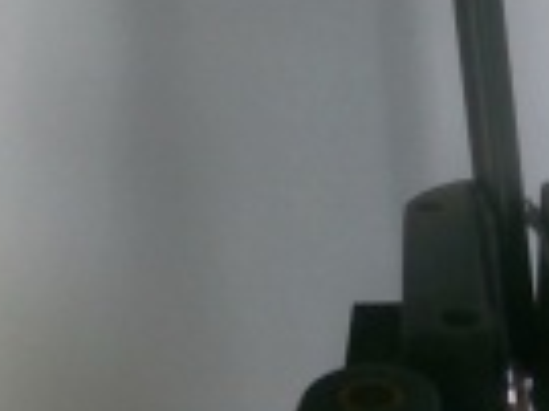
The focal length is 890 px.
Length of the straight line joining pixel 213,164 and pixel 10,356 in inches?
1.9
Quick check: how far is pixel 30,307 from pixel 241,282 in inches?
1.5
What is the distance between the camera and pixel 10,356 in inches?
6.5
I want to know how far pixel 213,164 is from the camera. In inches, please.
6.1
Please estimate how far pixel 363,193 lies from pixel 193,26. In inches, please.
1.6
